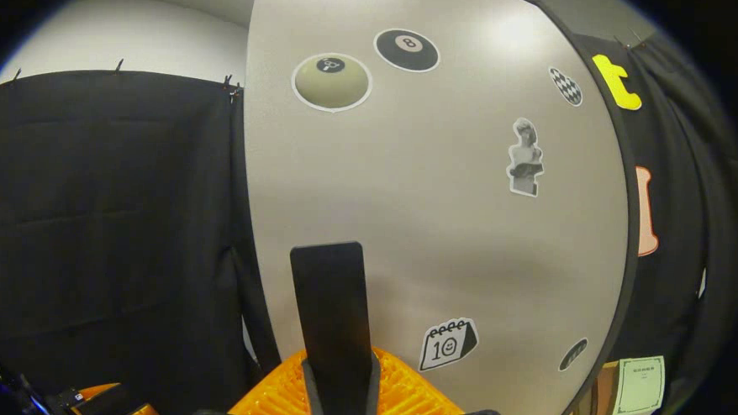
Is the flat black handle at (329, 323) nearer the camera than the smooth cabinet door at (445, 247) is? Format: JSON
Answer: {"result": true}
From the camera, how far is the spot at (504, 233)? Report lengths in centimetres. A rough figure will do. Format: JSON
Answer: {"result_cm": 15}
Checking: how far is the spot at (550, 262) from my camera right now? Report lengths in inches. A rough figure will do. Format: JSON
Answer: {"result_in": 6}
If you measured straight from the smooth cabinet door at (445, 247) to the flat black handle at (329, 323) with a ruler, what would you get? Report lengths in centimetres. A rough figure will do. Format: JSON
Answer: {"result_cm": 8}
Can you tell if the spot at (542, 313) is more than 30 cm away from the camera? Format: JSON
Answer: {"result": false}
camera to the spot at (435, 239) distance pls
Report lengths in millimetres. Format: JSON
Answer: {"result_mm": 141}
